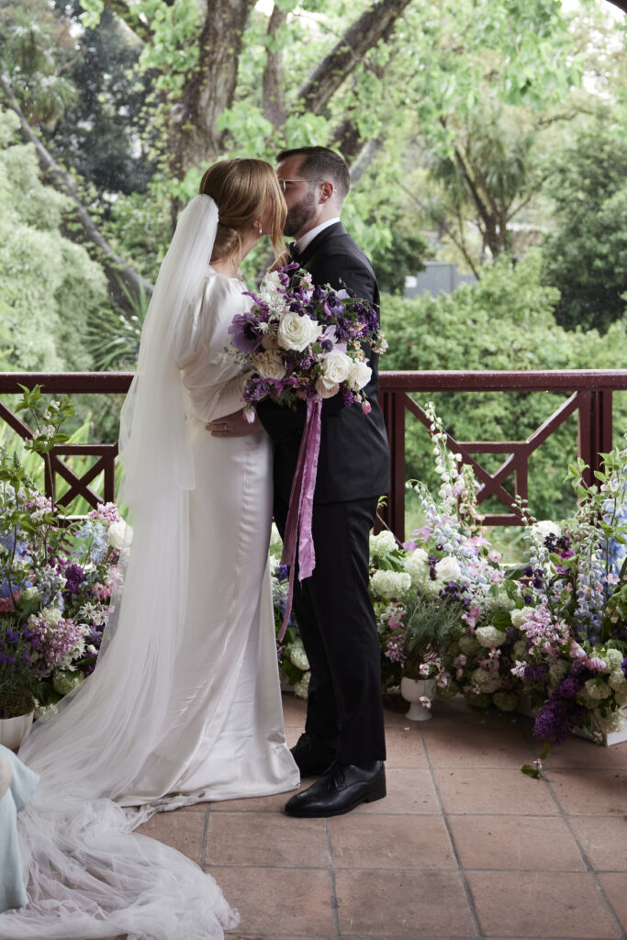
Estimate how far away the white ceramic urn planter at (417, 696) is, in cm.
354.3
